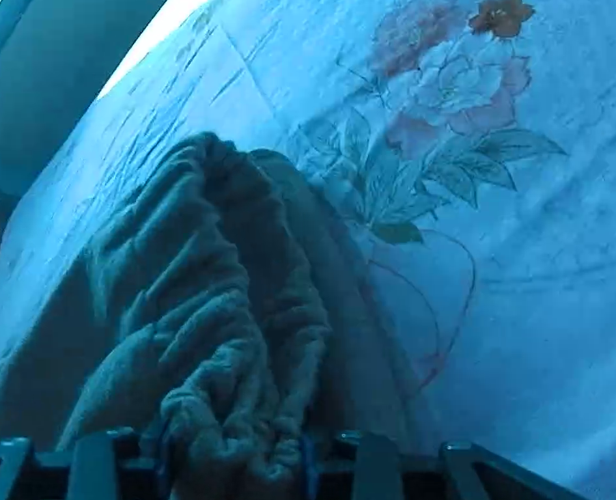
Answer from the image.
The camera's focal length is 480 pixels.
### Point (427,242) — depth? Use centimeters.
around 16.3 centimetres

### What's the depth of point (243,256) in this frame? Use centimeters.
around 15.3 centimetres

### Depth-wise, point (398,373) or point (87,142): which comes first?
point (398,373)

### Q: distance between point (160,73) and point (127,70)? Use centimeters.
around 36.6 centimetres

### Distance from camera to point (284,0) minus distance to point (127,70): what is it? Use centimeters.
around -50.6 centimetres

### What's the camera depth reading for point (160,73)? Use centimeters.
around 59.2 centimetres

